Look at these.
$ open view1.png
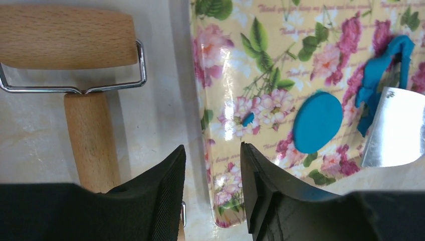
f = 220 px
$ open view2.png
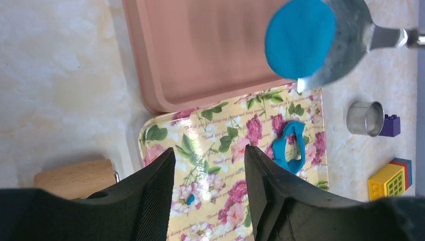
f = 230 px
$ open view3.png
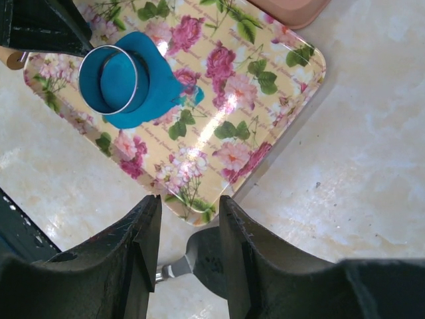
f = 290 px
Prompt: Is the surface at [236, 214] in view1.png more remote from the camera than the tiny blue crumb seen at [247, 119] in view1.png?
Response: Yes.

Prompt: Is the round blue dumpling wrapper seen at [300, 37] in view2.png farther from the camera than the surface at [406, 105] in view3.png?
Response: No.

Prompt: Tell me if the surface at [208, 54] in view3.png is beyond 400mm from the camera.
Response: No.

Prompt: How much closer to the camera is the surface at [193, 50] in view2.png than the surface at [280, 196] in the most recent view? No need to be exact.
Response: 45mm.

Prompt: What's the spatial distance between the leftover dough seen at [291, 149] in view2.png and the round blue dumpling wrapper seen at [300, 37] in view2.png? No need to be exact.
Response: 211mm.

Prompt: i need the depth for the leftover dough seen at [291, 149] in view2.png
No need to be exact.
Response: 362mm.

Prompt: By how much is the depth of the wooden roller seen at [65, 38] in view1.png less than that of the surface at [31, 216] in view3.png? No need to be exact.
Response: 300mm.

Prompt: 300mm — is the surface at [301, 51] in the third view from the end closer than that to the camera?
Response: Yes.

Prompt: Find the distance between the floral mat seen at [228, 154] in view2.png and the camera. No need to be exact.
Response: 301mm.

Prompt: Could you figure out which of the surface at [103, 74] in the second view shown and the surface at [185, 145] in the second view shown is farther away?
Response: The surface at [185, 145] in the second view shown.

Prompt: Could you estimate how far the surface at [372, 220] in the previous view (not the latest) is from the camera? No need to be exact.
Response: 36mm.

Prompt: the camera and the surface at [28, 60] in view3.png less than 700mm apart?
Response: Yes.

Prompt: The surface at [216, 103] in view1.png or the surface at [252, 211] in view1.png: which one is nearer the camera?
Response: The surface at [252, 211] in view1.png.

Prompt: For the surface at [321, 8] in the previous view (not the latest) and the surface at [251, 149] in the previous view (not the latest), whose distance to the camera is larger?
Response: The surface at [321, 8] in the previous view (not the latest).

